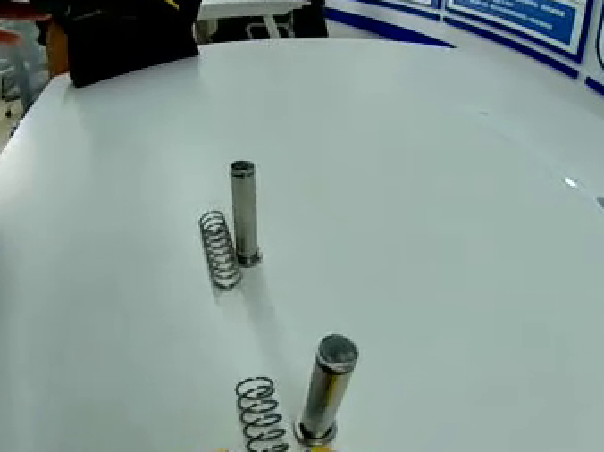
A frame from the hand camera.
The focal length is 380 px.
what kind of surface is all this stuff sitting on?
it's all on a smooth, pale table.
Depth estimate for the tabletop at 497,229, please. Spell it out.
twenty-five centimetres
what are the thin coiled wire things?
metal springs
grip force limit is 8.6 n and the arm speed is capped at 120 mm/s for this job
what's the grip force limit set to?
8.6 n
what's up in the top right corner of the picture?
blue and white wall posters
